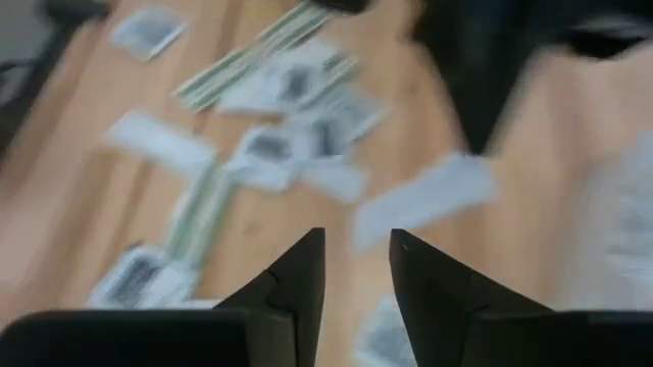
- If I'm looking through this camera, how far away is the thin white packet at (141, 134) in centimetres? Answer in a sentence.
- From the viewpoint of this photo, the thin white packet at (141, 134) is 27.7 cm away.
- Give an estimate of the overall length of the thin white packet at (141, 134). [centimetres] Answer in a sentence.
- The longest measurement of the thin white packet at (141, 134) is around 8.8 cm.
